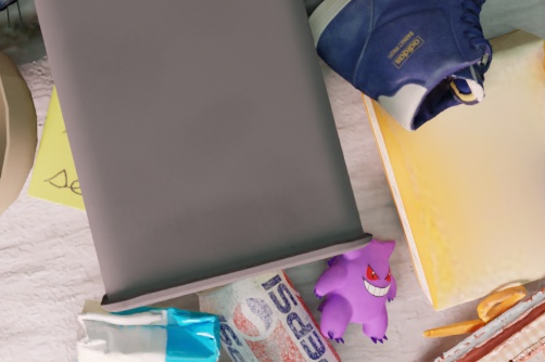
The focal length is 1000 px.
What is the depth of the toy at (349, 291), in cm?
84.5
